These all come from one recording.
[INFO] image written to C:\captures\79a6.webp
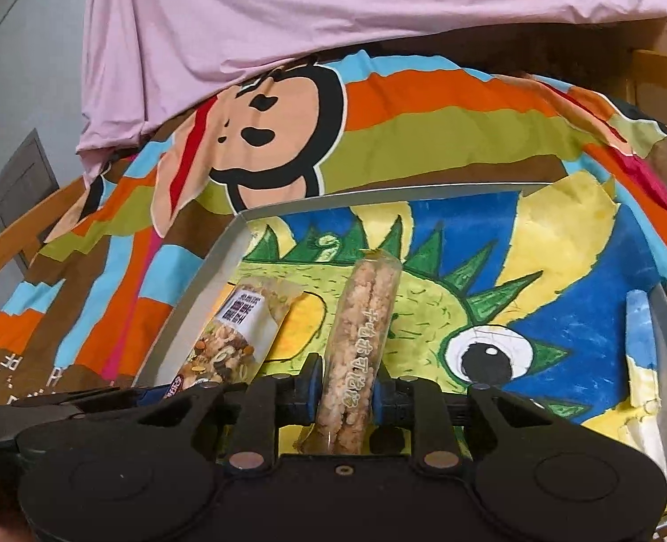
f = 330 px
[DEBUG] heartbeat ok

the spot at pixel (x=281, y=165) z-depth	37.6cm
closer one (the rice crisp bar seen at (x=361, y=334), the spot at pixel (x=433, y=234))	the rice crisp bar seen at (x=361, y=334)
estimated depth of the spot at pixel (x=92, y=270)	36.1cm
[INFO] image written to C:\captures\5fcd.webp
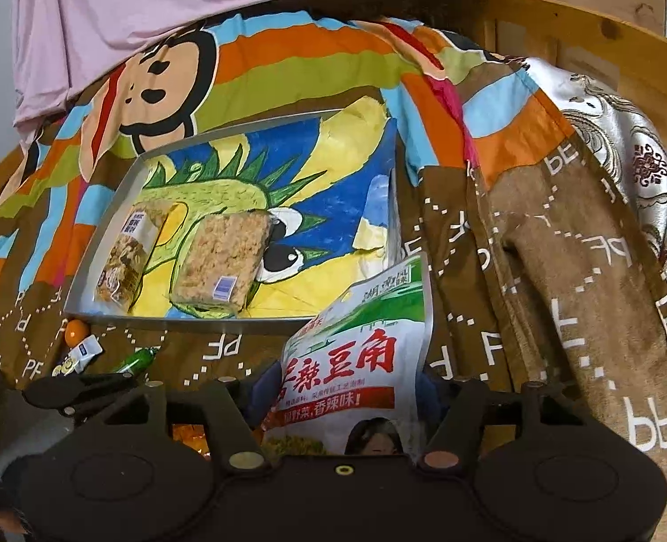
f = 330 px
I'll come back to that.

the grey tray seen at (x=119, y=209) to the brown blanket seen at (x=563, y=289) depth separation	23.9cm
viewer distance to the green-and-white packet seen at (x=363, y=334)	12.1cm
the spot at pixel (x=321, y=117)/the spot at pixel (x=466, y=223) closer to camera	the spot at pixel (x=466, y=223)
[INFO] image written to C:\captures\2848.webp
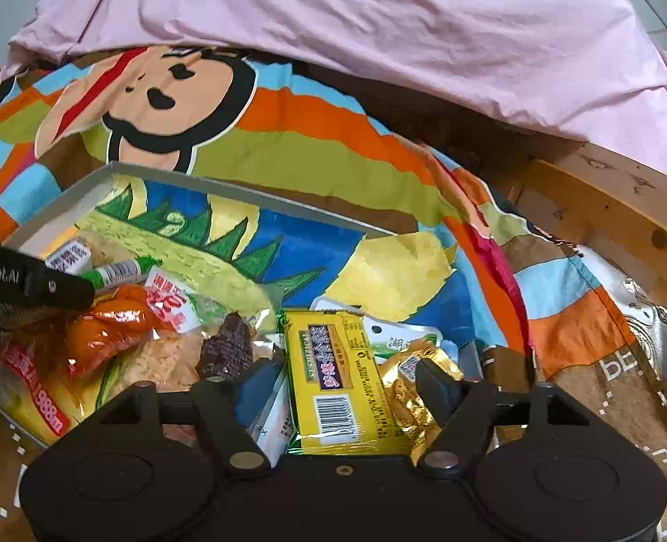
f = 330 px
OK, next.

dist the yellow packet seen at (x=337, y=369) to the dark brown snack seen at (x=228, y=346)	6.0cm
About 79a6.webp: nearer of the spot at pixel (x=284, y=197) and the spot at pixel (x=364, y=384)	the spot at pixel (x=364, y=384)
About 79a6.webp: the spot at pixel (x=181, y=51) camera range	54.8cm
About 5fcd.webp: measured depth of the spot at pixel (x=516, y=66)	27.9cm
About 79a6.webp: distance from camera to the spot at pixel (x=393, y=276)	13.2cm
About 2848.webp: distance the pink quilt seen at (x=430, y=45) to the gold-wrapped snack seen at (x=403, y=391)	49.1cm
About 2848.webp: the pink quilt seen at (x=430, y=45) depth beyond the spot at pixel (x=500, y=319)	15.8cm
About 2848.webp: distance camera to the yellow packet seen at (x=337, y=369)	17.4cm
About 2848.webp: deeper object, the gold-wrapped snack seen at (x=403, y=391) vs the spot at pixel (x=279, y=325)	the spot at pixel (x=279, y=325)
